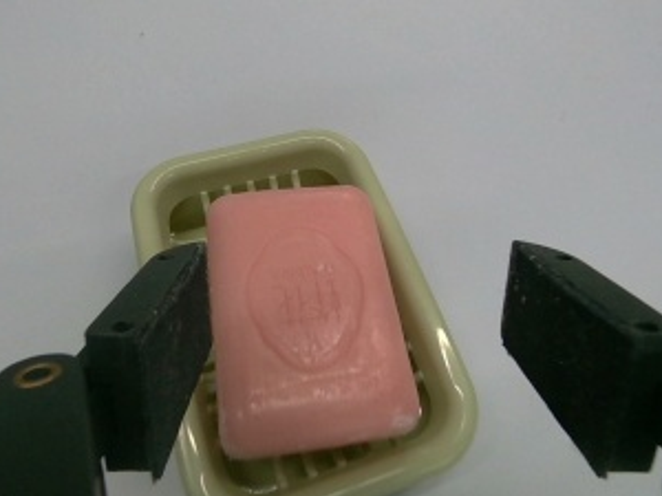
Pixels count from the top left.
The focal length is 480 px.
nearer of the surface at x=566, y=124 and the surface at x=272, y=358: the surface at x=272, y=358
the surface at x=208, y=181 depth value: 0.169 m
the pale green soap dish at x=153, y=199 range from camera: 0.158 m
